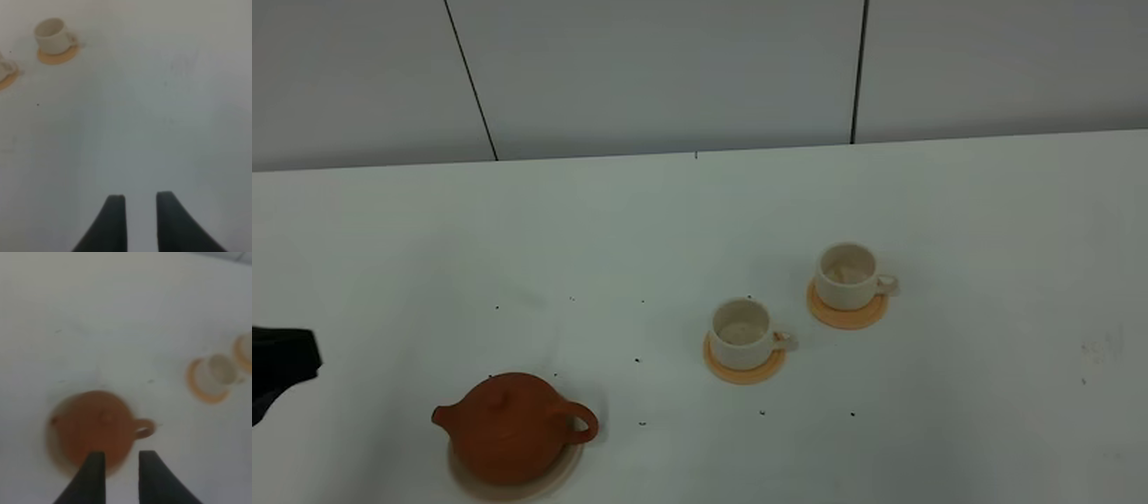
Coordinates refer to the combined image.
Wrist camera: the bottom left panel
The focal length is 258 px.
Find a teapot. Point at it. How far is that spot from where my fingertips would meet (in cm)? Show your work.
Where the fingertips would meet: at (128, 459), depth ≈ 10.2 cm
Teapot: at (94, 431), depth ≈ 30.1 cm
Ahead = object depth - fingertip depth = 30.1 - 10.2 = 19.9 cm
Right of the fingertips ≈ -2.6 cm
Down from the fingertips ≈ 3.9 cm
Distance = √(ahead² + right² + down²) = √(19.9² + (-2.6)² + 3.9²) = 20.4 cm
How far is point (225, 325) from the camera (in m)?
0.431
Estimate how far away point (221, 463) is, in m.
0.333
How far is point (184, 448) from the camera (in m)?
0.323
